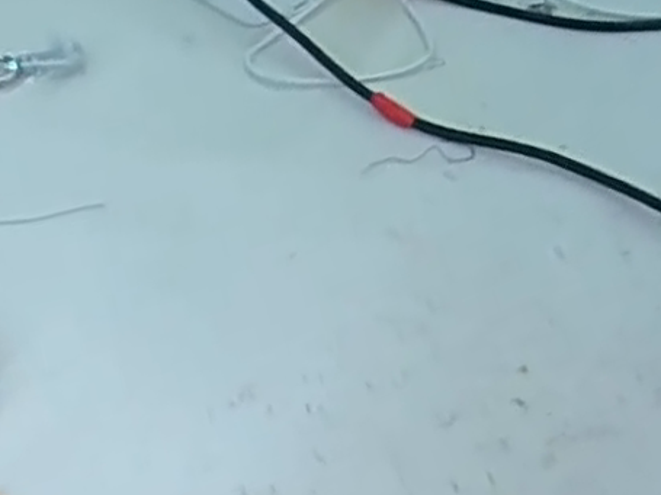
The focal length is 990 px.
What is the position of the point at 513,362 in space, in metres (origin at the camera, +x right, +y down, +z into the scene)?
(0.083, 0.052, 0.440)

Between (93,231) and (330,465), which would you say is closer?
(330,465)

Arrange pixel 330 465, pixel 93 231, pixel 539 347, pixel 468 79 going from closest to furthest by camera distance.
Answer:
pixel 330 465 < pixel 539 347 < pixel 93 231 < pixel 468 79

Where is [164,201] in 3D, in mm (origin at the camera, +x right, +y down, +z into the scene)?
(-84, -23, 509)

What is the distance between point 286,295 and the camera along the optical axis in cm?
46.7

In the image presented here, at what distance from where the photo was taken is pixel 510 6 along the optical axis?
62.4 cm

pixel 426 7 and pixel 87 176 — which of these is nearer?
pixel 87 176

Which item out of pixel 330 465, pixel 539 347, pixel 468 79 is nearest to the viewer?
pixel 330 465

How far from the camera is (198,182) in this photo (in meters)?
0.518

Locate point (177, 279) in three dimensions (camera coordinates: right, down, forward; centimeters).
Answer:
(-7.2, 1.5, 47.2)

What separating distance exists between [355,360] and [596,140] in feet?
0.664

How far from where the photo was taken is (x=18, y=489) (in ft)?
1.295

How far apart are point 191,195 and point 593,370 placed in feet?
0.720

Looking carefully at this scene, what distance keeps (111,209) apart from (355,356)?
15.2cm

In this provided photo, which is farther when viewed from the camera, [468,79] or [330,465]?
[468,79]

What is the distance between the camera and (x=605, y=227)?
495 millimetres

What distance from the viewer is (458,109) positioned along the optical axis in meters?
0.553

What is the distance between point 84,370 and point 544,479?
0.201 m

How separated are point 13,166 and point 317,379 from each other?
0.208 m

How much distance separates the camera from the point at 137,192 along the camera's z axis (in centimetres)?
51.4

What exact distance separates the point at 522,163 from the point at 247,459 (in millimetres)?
224

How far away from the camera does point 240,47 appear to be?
581 mm

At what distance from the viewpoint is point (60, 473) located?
1.315 ft
